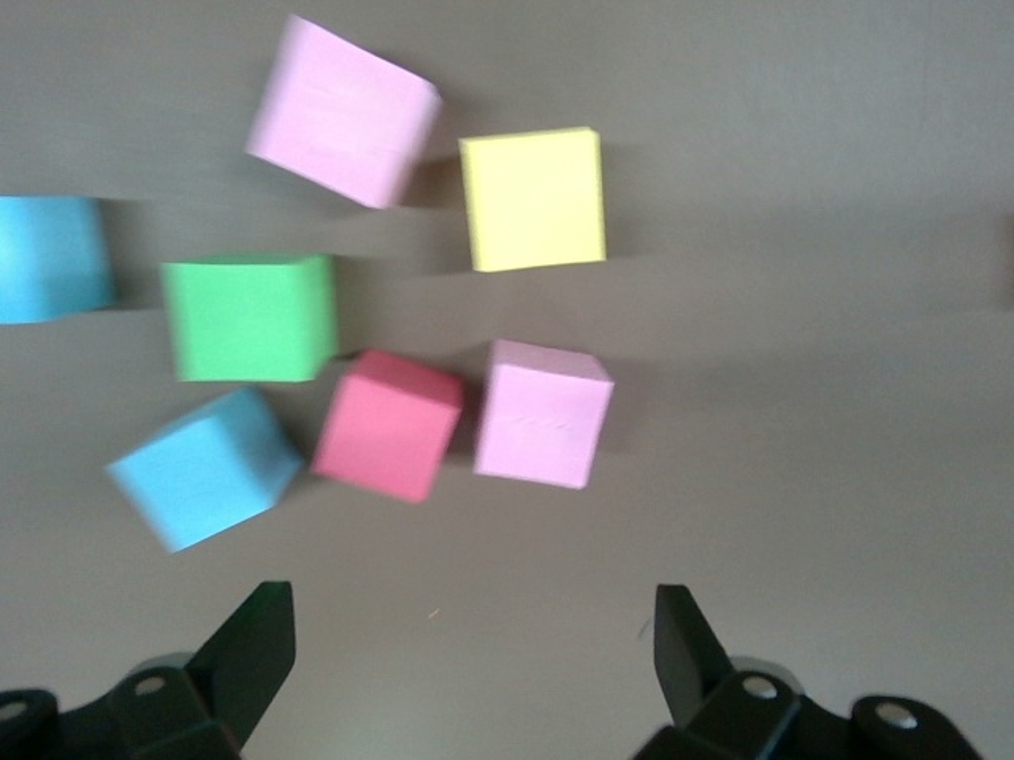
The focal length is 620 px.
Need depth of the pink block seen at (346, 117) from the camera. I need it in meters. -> About 0.279 m.
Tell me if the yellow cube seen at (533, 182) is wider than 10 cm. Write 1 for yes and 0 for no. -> 0
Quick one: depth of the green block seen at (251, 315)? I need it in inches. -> Estimated at 12.0 in.
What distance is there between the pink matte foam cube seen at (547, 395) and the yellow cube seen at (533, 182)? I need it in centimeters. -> I'd say 10.7 cm.
